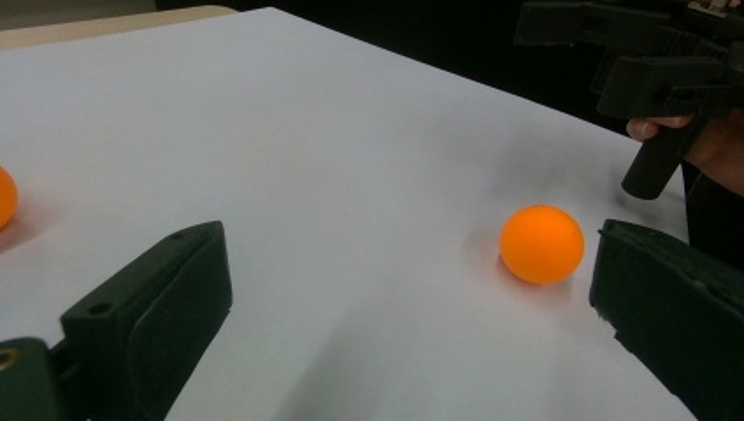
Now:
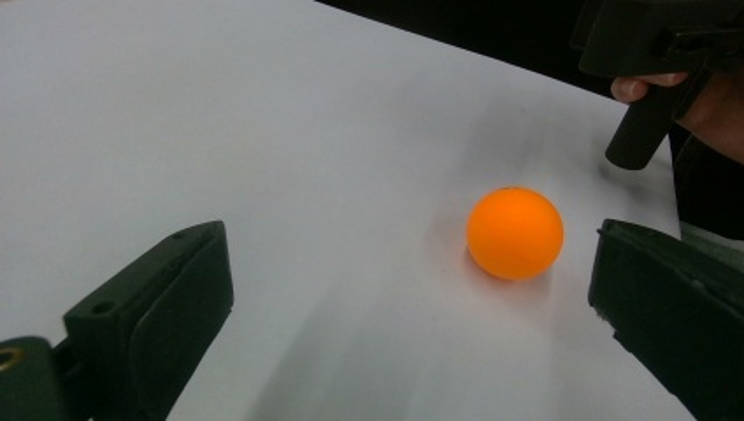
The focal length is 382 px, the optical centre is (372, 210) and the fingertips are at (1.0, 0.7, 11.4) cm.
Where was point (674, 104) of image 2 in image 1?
[680, 142]
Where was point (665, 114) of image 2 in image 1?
[673, 151]
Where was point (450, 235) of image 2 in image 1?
[484, 246]
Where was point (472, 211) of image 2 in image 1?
[505, 224]
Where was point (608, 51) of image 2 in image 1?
[621, 96]
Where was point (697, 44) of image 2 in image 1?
[690, 95]
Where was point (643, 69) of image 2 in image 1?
[648, 113]
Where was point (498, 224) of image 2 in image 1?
[529, 234]
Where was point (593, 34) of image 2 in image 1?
[610, 82]
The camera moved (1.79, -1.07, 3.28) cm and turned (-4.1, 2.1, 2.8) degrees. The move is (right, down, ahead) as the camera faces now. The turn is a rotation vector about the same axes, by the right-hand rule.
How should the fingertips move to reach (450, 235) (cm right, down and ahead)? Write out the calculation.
Same point in image 1: (484, 246)
Lens distortion: small
Corrected for the turn = (484, 246) rotated by (4.1, -2.1, -2.8) degrees = (470, 213)
Disparity in y = 213 − 235 = -22 px
Pixels from centre = 213 − 210 = 3 px
Depth = (focal length × move down − pixels from centre × move ahead) ÷ disparity = (382 × (-1.07) − 3 × 3.28) ÷ (-22) = (-408.74 − 9.84) ÷ (-22) = -418.58 ÷ (-22) = 19.0 cm
Right of the camera = (x − centre x) × depth ÷ focal length = (450 − 372) × 19.0 ÷ 382 = 3.9 cm
Down from the camera = (y − centre y) × depth ÷ focal length = (235 − 210) × 19.0 ÷ 382 = 1.2 cm
From the fingertips = (right, down, depth) − fingertips = (3.9, 1.2, 19.0) − (1.0, 0.7, 11.4) = (2.9, 0.5, 7.6) cm
Would closing now pinch that exact spot? no
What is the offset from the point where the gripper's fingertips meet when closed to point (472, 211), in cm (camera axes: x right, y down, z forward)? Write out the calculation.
Same point in image 1: (505, 224)
Lens distortion: small
Corrected for the turn = (505, 224) rotated by (4.1, -2.1, -2.8) degrees = (489, 191)
Disparity in y = 191 − 211 = -20 px
Pixels from centre = 191 − 210 = -19 px
Depth = (focal length × move down − pixels from centre × move ahead) ÷ disparity = (382 × (-1.07) − (-19) × 3.28) ÷ (-20) = (-408.74 − (-62.32)) ÷ (-20) = -346.42 ÷ (-20) = 17.3 cm
Right of the camera = (x − centre x) × depth ÷ focal length = (472 − 372) × 17.3 ÷ 382 = 4.5 cm
Down from the camera = (y − centre y) × depth ÷ focal length = (211 − 210) × 17.3 ÷ 382 = 0.0 cm
From the fingertips = (right, down, depth) − fingertips = (4.5, 0.0, 17.3) − (1.0, 0.7, 11.4) = (3.5, -0.7, 5.9) cm
Would closing now pinch that exact spot? no
